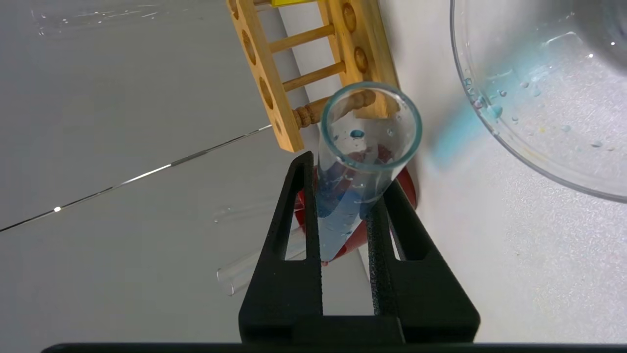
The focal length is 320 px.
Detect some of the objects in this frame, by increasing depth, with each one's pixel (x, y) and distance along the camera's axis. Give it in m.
1. clear glass bowl: [547, 79]; 0.113 m
2. wooden test tube rack: [354, 29]; 0.220 m
3. red cup: [358, 238]; 0.253 m

